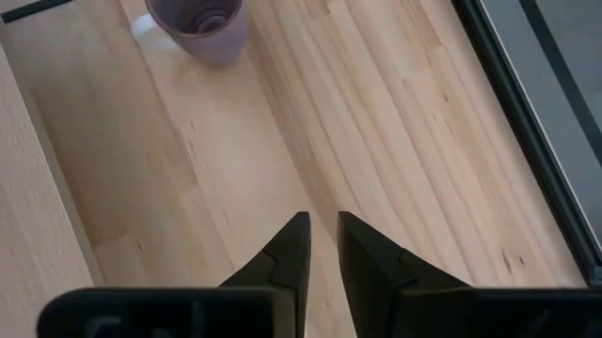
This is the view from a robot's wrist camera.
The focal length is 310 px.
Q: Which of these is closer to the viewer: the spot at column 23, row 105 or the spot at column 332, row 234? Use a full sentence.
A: For the spot at column 23, row 105 versus the spot at column 332, row 234, closer to the camera is the spot at column 23, row 105.
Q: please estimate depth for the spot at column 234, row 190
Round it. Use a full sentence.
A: From where the picture was taken, the spot at column 234, row 190 is about 14 in away.
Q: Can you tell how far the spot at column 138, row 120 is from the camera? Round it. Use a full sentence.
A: The z-distance from the camera to the spot at column 138, row 120 is 14 in.
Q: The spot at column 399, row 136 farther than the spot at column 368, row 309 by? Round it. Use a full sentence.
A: From the camera, the spot at column 399, row 136 is more distant than the spot at column 368, row 309 by 12 in.
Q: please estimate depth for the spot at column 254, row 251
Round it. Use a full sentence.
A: The spot at column 254, row 251 has a depth from the camera of 14 in.
